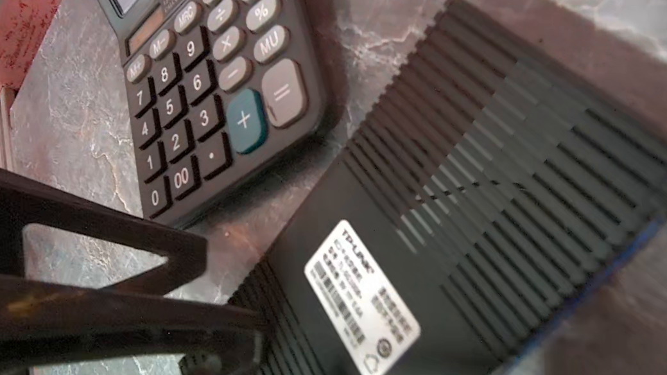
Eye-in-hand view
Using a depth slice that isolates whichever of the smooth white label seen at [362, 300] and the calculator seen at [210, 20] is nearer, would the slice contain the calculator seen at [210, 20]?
no
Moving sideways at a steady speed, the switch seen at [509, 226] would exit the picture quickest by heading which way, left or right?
right
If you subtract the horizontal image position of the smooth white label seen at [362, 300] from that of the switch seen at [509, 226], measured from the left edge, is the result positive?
yes
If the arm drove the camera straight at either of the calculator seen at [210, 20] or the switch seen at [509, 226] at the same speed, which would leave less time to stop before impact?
the switch
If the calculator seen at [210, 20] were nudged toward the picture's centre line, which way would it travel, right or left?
right
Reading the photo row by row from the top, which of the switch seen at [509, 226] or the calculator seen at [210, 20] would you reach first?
the calculator
